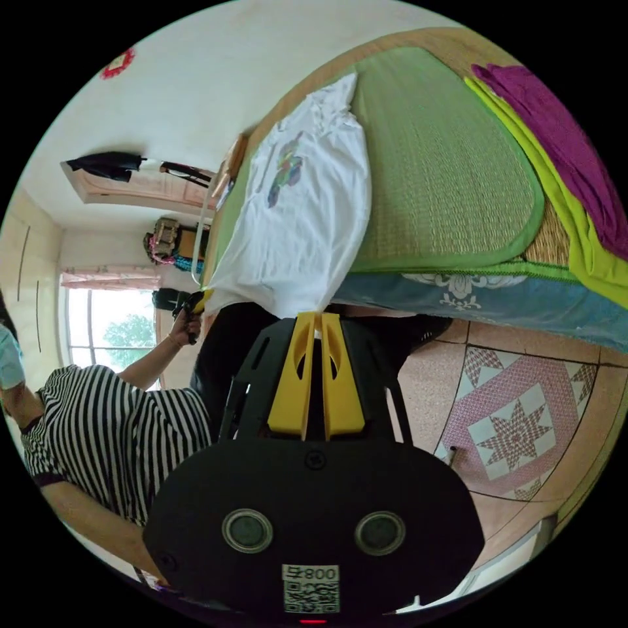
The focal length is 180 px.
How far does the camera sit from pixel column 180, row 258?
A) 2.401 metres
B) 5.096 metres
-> A
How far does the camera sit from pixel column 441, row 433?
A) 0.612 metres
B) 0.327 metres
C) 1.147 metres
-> A
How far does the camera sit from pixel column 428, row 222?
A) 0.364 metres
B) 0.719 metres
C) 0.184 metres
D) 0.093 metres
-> C
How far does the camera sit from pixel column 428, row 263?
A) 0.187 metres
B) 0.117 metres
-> A
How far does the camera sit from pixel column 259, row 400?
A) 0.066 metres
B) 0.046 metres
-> A
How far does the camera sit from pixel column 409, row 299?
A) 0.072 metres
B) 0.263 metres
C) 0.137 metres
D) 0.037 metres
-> B
